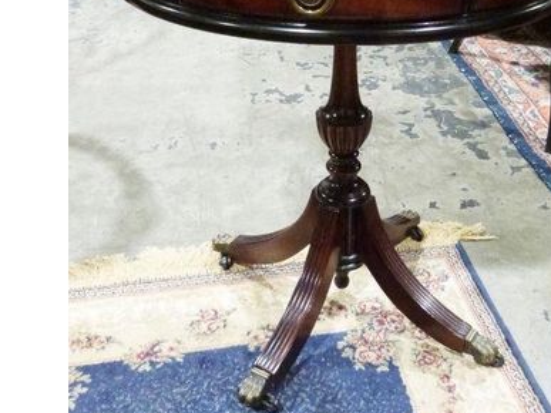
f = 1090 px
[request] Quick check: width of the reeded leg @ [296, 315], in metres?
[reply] 0.043 m
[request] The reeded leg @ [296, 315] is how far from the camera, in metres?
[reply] 1.497 m
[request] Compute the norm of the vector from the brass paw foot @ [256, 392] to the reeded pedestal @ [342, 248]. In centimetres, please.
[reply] 23.6 cm
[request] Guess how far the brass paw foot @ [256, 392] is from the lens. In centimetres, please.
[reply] 142.9 cm
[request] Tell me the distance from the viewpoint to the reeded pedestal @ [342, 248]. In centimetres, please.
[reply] 153.9 cm
